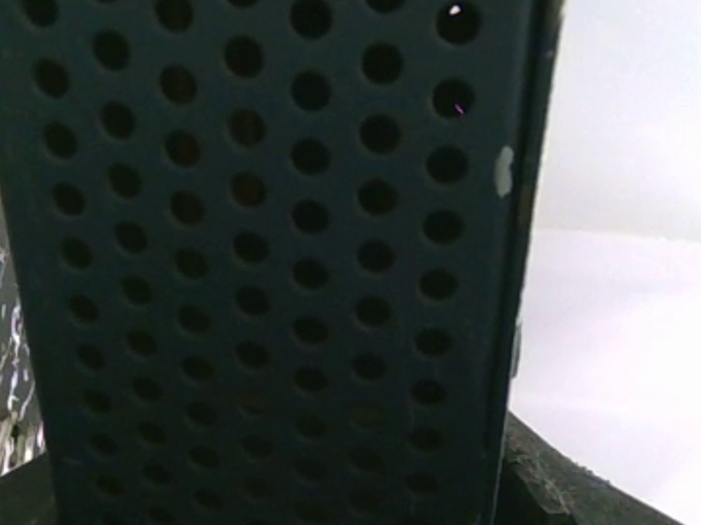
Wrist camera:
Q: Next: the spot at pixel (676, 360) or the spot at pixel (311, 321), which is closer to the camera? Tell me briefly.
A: Looks like the spot at pixel (311, 321).
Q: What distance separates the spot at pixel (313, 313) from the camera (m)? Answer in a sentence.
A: It's roughly 0.070 metres from the lens.
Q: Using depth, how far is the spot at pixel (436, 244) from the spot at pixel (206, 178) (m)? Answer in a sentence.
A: It's about 0.019 metres.
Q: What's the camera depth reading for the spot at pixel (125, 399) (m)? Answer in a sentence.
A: The spot at pixel (125, 399) sits about 0.076 metres away.
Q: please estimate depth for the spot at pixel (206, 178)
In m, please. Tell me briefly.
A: Approximately 0.066 metres.
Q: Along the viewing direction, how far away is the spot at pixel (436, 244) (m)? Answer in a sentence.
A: I'd estimate 0.065 metres.
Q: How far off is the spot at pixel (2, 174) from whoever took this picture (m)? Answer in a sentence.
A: It's 0.068 metres away.
